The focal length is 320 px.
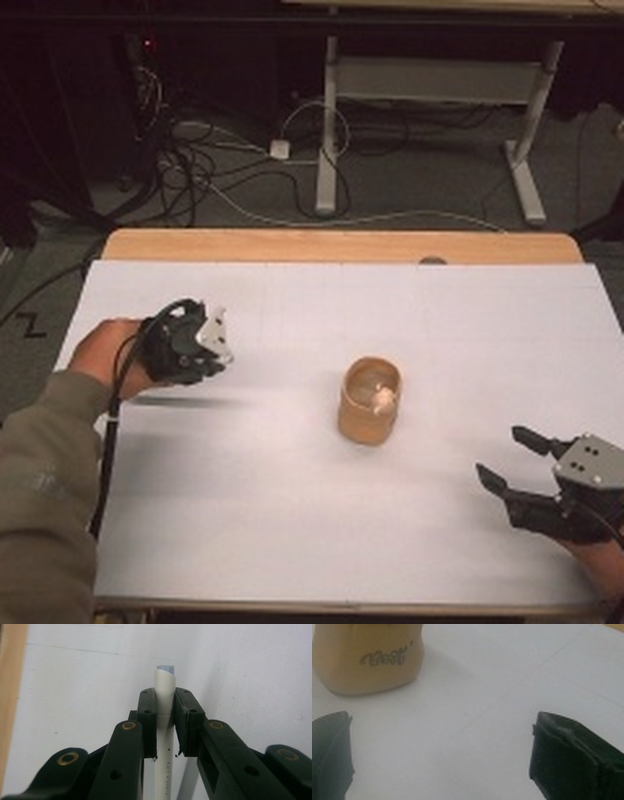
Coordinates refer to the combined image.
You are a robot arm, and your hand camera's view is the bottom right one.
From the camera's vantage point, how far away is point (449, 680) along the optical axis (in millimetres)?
263

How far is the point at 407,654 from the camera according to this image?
0.22 metres

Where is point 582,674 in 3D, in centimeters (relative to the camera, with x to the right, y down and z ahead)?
(10.3, -3.4, 31.3)

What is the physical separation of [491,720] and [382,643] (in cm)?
9.4

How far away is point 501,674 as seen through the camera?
28.7cm

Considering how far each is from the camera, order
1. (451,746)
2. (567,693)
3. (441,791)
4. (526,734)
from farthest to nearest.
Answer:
(567,693), (526,734), (451,746), (441,791)

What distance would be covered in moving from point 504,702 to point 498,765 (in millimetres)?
66

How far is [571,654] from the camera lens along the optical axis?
0.34 meters

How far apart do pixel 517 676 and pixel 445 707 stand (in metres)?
0.08

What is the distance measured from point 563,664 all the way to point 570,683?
0.03 meters

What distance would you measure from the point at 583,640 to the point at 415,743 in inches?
9.66

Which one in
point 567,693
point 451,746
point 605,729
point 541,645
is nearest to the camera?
point 451,746

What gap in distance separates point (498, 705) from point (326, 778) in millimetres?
190

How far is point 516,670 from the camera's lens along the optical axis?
29.7cm

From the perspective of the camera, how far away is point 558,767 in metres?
0.09

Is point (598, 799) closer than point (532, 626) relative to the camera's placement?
Yes

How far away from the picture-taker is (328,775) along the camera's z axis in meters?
0.07

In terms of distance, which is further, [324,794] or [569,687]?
[569,687]

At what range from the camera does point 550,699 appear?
10.72 inches

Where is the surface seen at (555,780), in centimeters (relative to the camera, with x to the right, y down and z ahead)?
(2.4, 1.9, 9.3)

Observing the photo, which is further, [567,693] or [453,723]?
[567,693]

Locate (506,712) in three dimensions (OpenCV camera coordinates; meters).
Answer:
(0.028, 0.001, 0.247)

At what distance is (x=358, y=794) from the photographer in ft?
0.55
